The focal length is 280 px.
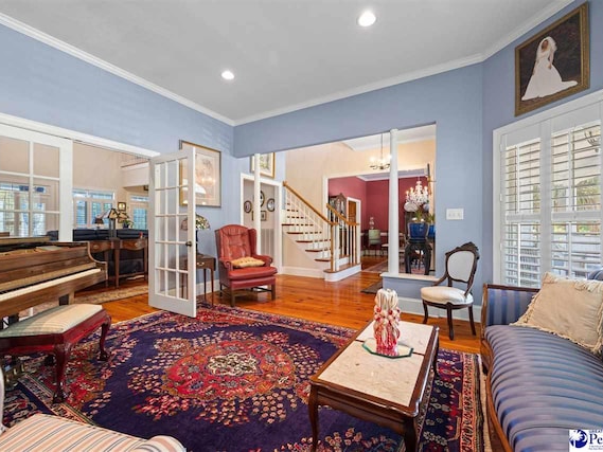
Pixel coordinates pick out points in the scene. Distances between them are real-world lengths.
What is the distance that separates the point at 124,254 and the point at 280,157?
12.4ft

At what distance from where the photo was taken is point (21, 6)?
235cm

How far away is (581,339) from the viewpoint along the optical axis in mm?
1576

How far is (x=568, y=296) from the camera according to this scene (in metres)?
1.70

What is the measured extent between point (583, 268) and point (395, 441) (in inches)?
79.6

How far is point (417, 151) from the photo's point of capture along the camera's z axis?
6.64m

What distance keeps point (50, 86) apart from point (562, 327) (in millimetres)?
4714

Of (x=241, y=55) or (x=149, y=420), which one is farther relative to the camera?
(x=241, y=55)

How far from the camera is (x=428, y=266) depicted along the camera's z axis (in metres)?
4.49

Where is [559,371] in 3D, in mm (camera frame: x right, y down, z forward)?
(1145, 646, 1251)

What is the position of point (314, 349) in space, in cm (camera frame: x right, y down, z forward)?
(11, 107, 239)

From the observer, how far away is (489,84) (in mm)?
3050

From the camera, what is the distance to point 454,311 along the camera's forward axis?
332 centimetres

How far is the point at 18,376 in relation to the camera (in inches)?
73.2

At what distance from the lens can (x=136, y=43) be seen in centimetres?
285

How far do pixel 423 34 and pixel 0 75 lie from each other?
4.00 metres

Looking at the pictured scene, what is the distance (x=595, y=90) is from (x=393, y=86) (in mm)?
1991

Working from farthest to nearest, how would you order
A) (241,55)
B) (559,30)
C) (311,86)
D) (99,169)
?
(99,169) → (311,86) → (241,55) → (559,30)

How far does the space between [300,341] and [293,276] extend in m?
3.39

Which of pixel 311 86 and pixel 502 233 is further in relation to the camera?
pixel 311 86

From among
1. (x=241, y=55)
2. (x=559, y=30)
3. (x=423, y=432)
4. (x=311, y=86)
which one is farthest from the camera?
(x=311, y=86)

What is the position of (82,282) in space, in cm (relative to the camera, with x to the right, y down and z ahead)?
(-167, 43, 207)

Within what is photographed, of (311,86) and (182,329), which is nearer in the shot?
(182,329)
